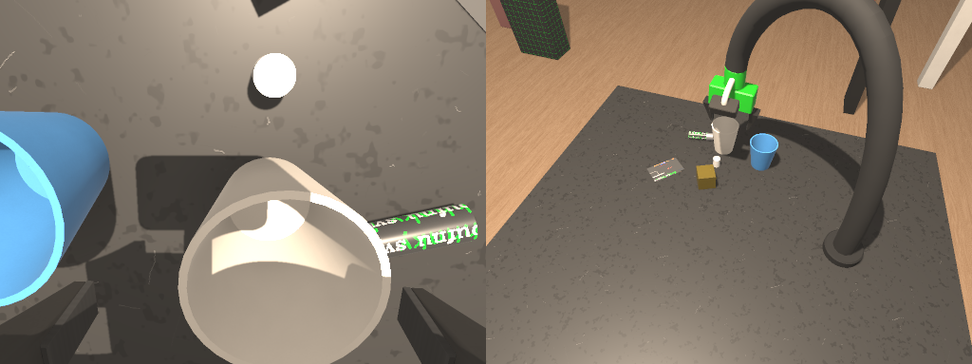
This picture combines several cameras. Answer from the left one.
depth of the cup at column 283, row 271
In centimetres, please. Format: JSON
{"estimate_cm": 18.7}
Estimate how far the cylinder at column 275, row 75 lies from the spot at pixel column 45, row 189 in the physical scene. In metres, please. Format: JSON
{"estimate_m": 0.102}
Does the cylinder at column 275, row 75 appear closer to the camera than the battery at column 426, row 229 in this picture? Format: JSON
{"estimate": true}
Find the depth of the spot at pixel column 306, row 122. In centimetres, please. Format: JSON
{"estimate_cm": 19.5}
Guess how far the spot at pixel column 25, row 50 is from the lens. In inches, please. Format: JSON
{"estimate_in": 7.2}
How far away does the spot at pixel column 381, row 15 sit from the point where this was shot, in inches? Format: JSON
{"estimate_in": 7.0}
